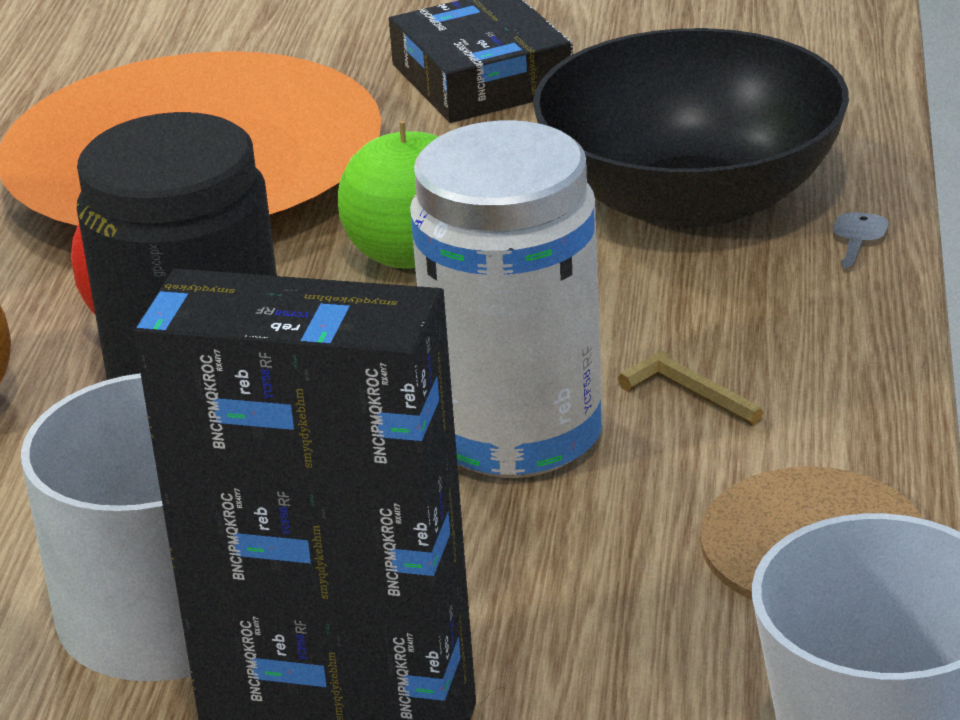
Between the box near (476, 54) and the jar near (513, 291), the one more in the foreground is the jar.
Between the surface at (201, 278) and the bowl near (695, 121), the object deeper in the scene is the bowl near (695, 121).
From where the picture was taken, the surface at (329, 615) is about 30.0 inches away.
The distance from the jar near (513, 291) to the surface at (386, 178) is 7.0 inches.
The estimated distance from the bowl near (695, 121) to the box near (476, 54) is 4.8 inches.
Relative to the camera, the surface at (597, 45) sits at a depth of 45.0 inches.
